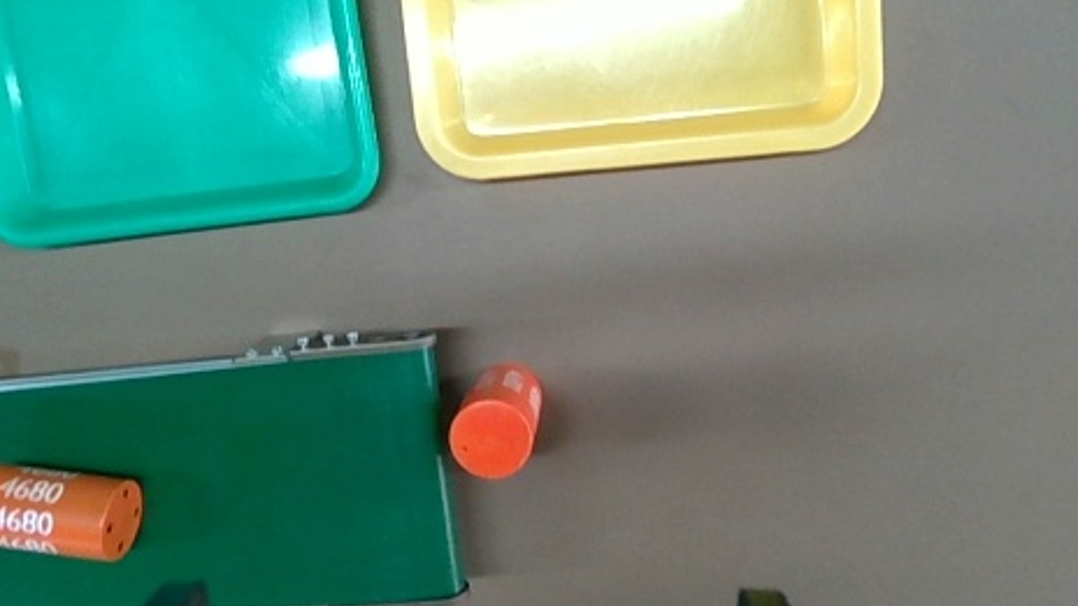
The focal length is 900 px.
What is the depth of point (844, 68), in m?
0.52
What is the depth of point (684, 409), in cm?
56.6
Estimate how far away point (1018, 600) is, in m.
0.57
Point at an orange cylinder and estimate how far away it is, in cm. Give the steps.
Pixel: (40, 511)
Edge pixels: (47, 554), (58, 469)
Apparent span = √((58 − 47)² + (554 − 469)²) = 86 px
True span ≈ 4.7 cm
Depth = focal length × true span ÷ apparent span = 900 × 4.7 ÷ 86 = 49.2 cm
